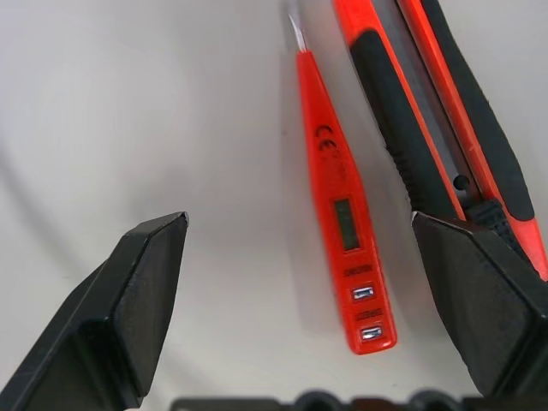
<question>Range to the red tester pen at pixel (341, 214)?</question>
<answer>0.109 m</answer>
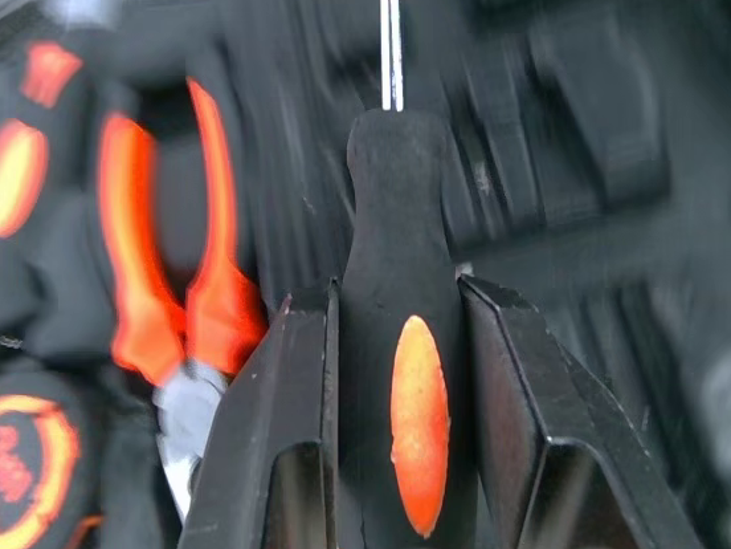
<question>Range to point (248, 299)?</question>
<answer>0.143 m</answer>
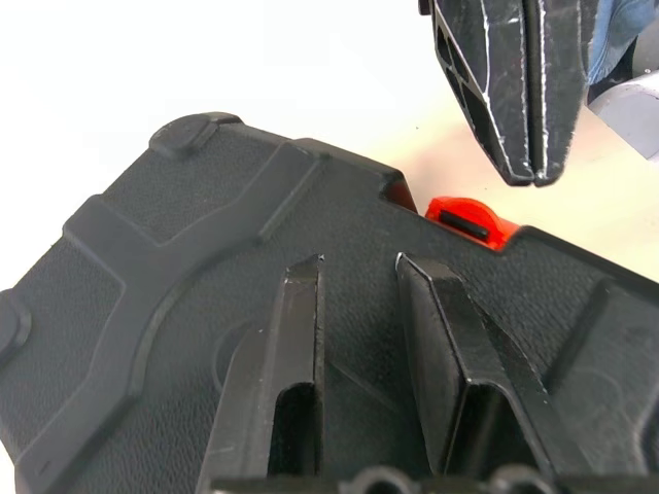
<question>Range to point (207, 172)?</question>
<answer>0.143 m</answer>
